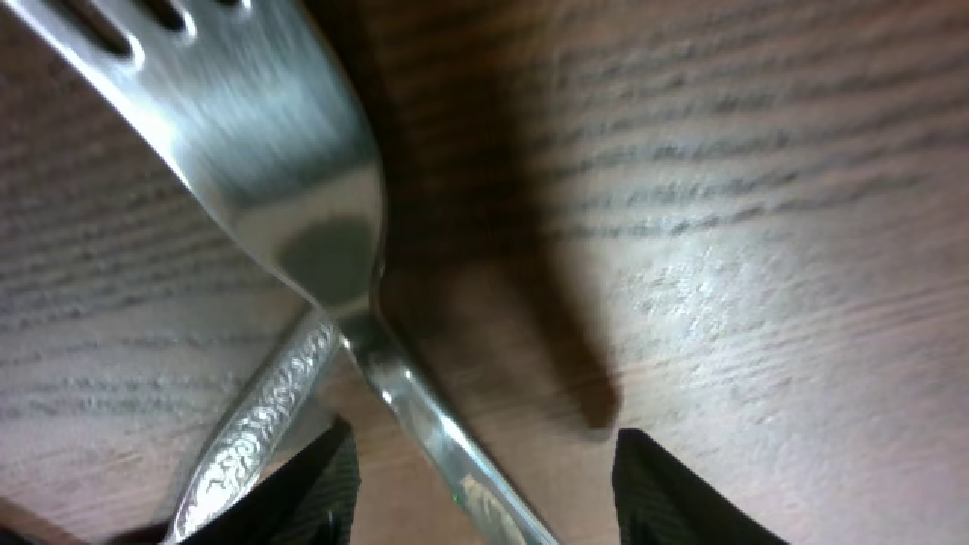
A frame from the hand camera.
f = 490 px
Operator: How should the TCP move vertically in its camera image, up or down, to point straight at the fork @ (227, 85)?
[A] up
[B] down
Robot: A
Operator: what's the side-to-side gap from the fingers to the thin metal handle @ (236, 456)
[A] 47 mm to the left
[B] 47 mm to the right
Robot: A
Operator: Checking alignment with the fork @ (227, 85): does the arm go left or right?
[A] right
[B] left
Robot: B
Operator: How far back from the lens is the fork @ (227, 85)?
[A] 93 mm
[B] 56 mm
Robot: B
